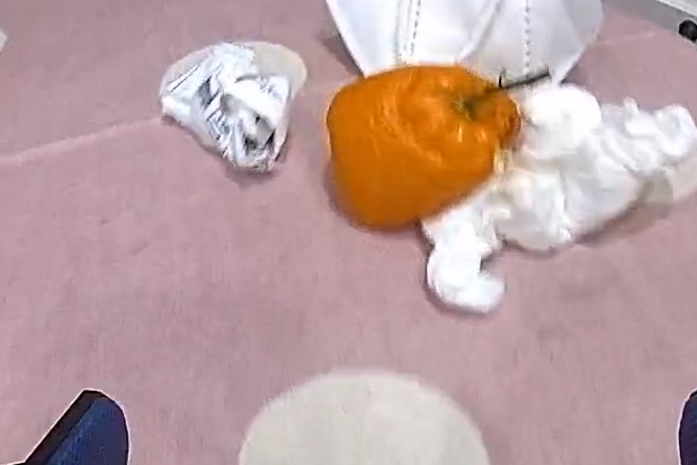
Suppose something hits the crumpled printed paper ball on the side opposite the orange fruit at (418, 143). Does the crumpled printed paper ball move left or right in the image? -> right
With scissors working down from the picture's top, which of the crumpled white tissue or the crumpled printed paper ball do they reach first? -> the crumpled printed paper ball
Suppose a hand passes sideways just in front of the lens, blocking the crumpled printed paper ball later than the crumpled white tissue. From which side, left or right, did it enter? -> right
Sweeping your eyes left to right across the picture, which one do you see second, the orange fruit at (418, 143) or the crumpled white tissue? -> the crumpled white tissue
